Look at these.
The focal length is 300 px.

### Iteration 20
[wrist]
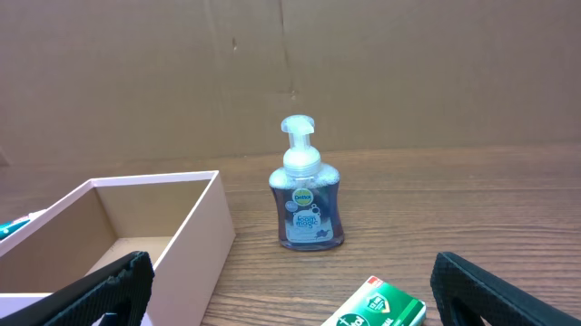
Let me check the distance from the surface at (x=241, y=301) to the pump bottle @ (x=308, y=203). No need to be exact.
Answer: About 13 cm
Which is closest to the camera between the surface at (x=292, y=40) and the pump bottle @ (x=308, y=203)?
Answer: The pump bottle @ (x=308, y=203)

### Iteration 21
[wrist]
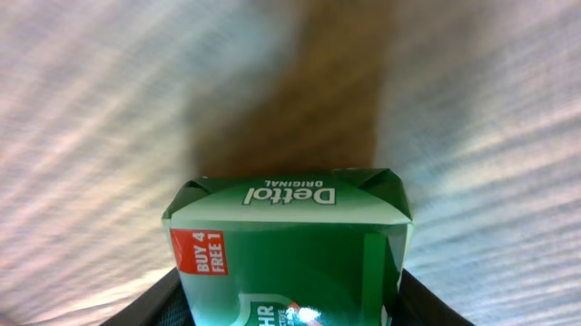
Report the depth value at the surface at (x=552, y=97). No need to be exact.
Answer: About 7 cm
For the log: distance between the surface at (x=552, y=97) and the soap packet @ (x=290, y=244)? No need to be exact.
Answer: About 7 cm
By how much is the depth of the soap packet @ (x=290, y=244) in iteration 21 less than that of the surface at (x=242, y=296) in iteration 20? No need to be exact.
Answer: 25 cm
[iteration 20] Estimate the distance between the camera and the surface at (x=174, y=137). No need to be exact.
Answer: About 67 cm
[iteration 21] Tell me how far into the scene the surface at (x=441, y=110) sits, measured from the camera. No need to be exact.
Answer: About 7 cm
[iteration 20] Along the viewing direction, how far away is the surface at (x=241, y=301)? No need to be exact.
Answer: About 31 cm
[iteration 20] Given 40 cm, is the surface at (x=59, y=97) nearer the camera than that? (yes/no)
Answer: No
